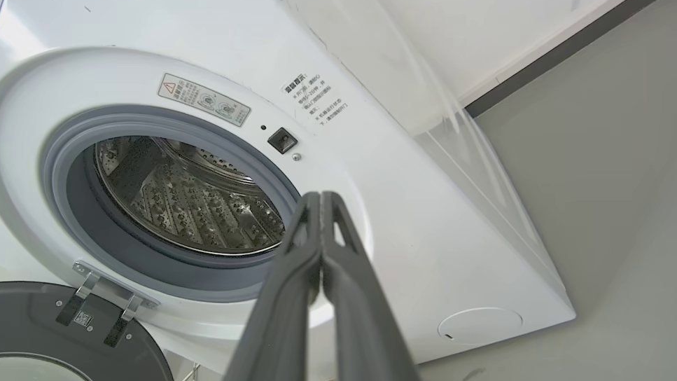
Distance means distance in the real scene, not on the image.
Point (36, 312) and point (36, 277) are 0.085 meters apart.
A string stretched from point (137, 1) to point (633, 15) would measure 0.969 meters.
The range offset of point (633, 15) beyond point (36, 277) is 0.247 meters.
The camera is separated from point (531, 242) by 0.513 meters.
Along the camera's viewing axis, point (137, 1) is 0.239 meters out.
